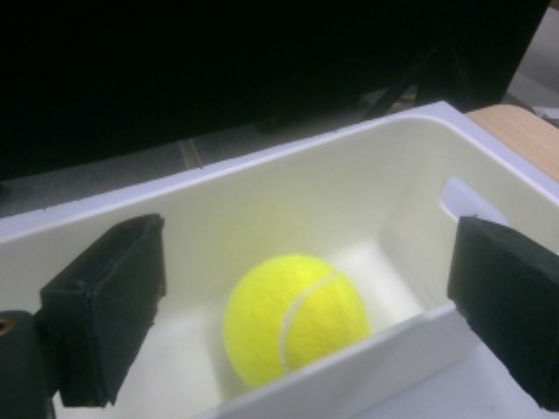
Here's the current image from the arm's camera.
Operator: Find the distance between the cream plastic bin at (322, 187) and the camera. In meters, please. Answer in a sentence.
Robot: The scene depth at the cream plastic bin at (322, 187) is 0.199 m.
Operator: Locate a white bin with one point.
Robot: (390, 164)
Operator: How far is the tennis ball from where the picture was taken, in meters? Answer in a sentence.
Robot: In camera coordinates, the tennis ball has a depth of 0.156 m.
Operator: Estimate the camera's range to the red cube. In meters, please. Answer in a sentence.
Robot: I can't tell, because I don't see any red cube.
